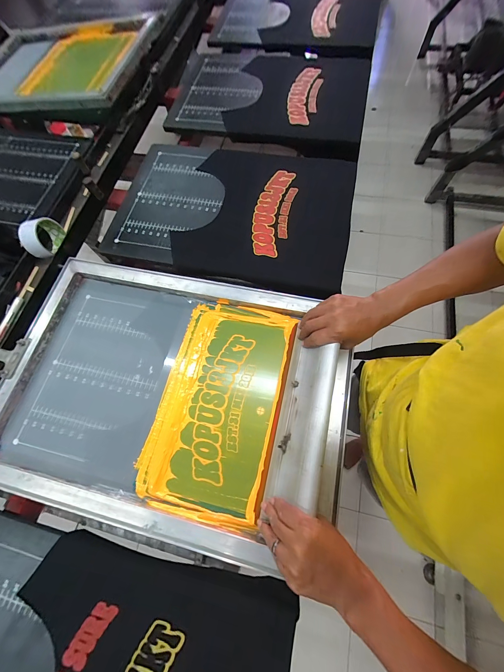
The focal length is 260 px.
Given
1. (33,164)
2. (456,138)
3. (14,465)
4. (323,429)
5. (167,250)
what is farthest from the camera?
(456,138)

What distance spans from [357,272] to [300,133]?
830 mm

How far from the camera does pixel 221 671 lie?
39.2 cm

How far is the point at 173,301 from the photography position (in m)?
0.58

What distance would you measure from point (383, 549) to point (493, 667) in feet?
1.33

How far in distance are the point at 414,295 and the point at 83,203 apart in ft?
2.60

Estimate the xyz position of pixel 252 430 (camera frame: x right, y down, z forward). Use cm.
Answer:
(0.1, 17.3, 47.7)

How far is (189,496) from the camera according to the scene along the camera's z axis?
1.459 feet

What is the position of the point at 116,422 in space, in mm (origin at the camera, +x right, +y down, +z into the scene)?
(-259, 164, 495)

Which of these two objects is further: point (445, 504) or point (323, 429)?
point (323, 429)

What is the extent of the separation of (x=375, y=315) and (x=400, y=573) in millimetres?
1200

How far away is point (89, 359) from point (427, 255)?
5.360 ft

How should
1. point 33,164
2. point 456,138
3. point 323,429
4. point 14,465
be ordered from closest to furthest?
point 323,429 < point 14,465 < point 33,164 < point 456,138

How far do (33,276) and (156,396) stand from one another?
428mm

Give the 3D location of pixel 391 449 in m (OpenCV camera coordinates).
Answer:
(0.202, 0.164, 0.377)

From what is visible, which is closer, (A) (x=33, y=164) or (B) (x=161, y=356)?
(B) (x=161, y=356)

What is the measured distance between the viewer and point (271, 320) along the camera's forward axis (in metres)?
0.54

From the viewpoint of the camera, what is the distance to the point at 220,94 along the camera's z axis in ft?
2.76

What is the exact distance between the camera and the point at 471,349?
0.888 ft

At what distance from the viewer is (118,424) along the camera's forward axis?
494 mm

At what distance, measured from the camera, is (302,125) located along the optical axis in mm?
750

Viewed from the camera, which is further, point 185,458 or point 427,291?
point 185,458

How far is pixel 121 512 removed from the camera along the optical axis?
16.50 inches
